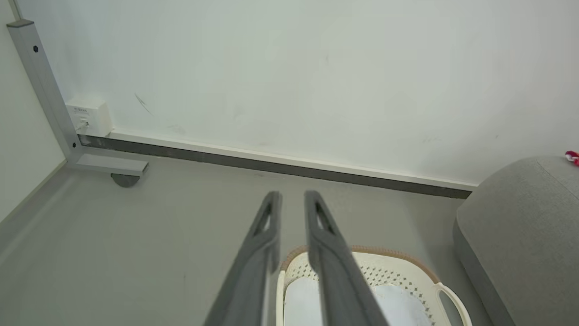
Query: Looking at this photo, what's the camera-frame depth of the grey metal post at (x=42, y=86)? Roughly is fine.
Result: 492 millimeters.
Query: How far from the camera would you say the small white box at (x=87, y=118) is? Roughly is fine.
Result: 667 millimeters.
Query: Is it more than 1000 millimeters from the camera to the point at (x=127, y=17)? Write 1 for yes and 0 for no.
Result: 0
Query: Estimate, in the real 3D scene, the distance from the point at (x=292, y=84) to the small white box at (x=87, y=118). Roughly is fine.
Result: 565 millimeters.
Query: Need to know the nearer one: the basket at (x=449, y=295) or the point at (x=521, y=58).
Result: The basket at (x=449, y=295).
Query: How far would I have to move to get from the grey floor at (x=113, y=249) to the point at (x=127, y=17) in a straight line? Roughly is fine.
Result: 528 millimeters.
